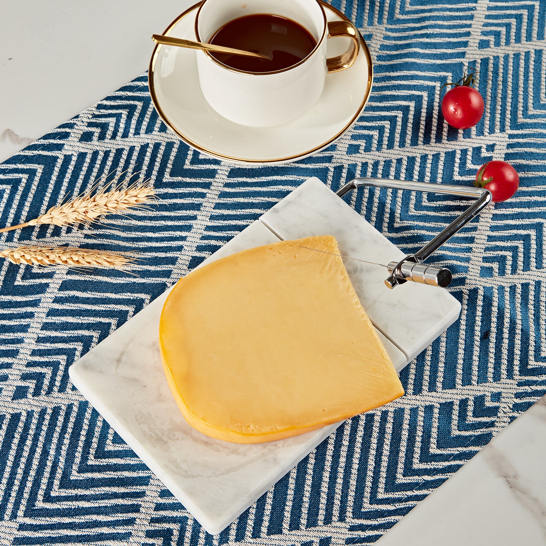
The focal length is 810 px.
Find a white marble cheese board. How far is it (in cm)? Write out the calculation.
Location: (252, 465)
Opposite edges: (137, 454), (394, 246)
Apparent span = sqrt((394 - 137)**2 + (454 - 246)**2) = 331 px
Physical span ~ 22.9 cm
Distance from the camera = focal length * physical span / apparent span = 810 * 22.9 / 331 = 56.0 cm
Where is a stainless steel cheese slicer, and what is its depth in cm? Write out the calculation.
Location: (416, 259)
Opposite edges: (415, 281), (433, 184)
Apparent span = sqrt((433 - 415)**2 + (281 - 184)**2) = 99 px
Physical span ~ 6.3 cm
Distance from the camera = focal length * physical span / apparent span = 810 * 6.3 / 99 = 51.5 cm
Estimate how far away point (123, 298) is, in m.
0.633
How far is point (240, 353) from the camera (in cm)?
53.0
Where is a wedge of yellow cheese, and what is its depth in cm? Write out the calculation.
Location: (272, 344)
Opposite edges: (159, 340), (385, 350)
Apparent span = sqrt((385 - 159)**2 + (350 - 340)**2) = 226 px
Physical span ~ 14.9 cm
Distance from the camera = focal length * physical span / apparent span = 810 * 14.9 / 226 = 53.4 cm
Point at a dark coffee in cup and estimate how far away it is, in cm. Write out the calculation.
Location: (264, 42)
Opposite edges: (209, 41), (316, 42)
Apparent span = sqrt((316 - 209)**2 + (42 - 41)**2) = 107 px
Physical span ~ 6.0 cm
Distance from the camera = focal length * physical span / apparent span = 810 * 6.0 / 107 = 45.4 cm
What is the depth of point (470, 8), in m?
0.736
